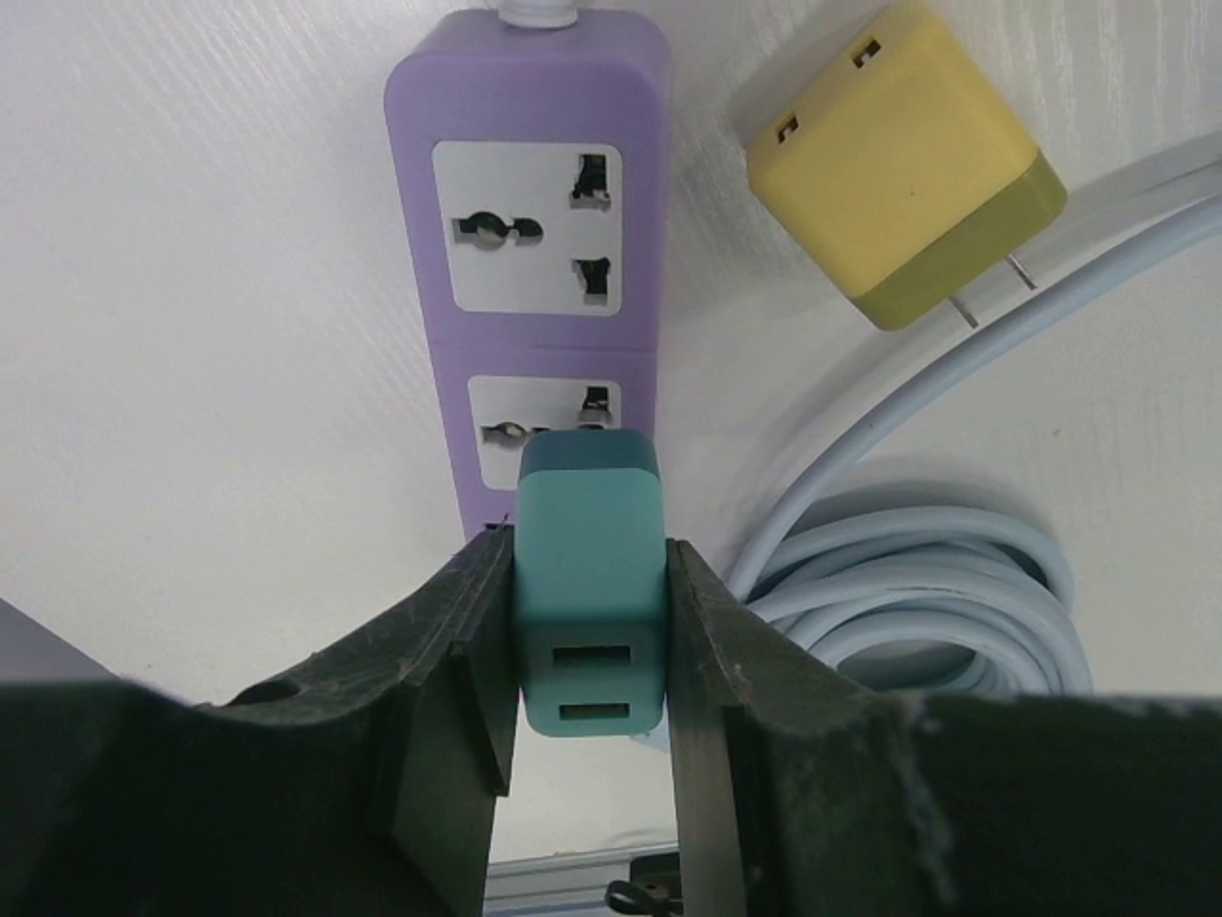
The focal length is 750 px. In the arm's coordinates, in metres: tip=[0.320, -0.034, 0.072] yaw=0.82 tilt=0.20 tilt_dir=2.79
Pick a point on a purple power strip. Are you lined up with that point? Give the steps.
Purple power strip: at (485, 81)
Going straight down, the gripper lands at: (596, 546)
Error right in the image ≈ -0.020 m
Error up in the image ≈ 0.077 m
Image right, in the arm's axes = (cos(yaw), sin(yaw)) = (cos(0.82), sin(0.82)) = (0.682, 0.731)
Image up, in the arm's axes = (-sin(yaw), cos(yaw)) = (-0.731, 0.682)
Move = error right × image right + error up × image up = -0.020 × (0.682, 0.731) + 0.077 × (-0.731, 0.682) = (-0.070, 0.038) m
Target = tip + move = (0.320, -0.034) + (-0.070, 0.038) = (0.250, 0.004) m
Distance to move = √((-0.070)² + 0.038²) = 0.080 m
Lined up (within 0.02 m)? 0.080 ≥ 0.02, so no
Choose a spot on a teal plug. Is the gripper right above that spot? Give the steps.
Teal plug: at (592, 533)
Going straight down, the gripper lands at: (596, 546)
Error right in the image ≈ 0.001 m
Error up in the image ≈ 0.016 m
Image right, in the arm's axes = (cos(yaw), sin(yaw)) = (cos(0.82), sin(0.82)) = (0.682, 0.731)
Image up, in the arm's axes = (-sin(yaw), cos(yaw)) = (-0.731, 0.682)
Move = error right × image right + error up × image up = 0.001 × (0.682, 0.731) + 0.016 × (-0.731, 0.682) = (-0.011, 0.012) m
Target = tip + move = (0.320, -0.034) + (-0.011, 0.012) = (0.309, -0.022) m
Distance to move = √((-0.011)² + 0.012²) = 0.016 m
Lined up (within 0.02 m)? 0.016 < 0.02, so yes
